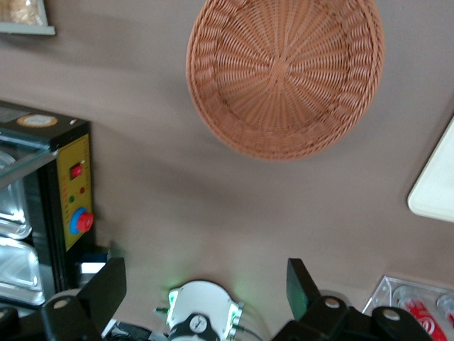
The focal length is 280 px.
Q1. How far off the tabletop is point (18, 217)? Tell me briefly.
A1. Its height is 10.5 cm.

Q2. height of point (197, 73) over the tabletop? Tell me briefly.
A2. It's 4.0 cm up.

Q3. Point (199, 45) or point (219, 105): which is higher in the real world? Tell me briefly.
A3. Point (199, 45) is higher.

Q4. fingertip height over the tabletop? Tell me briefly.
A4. The drop is 37.9 cm.

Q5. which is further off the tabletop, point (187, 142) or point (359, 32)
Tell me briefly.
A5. It's point (359, 32).

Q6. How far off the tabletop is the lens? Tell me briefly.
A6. The camera is at 49.9 cm.

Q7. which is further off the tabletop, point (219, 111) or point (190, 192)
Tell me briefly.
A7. It's point (219, 111).

